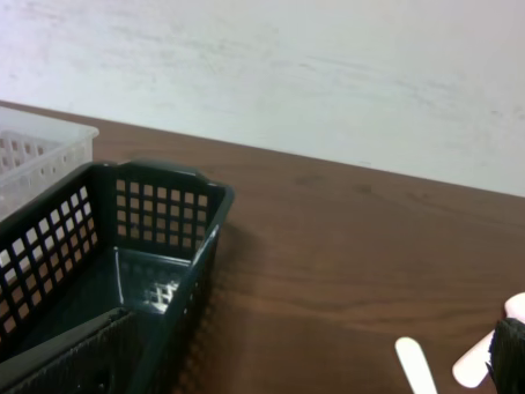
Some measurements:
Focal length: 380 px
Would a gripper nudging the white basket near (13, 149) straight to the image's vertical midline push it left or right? right
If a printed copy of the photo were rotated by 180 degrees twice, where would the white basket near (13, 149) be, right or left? left
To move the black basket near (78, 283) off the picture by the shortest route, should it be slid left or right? left
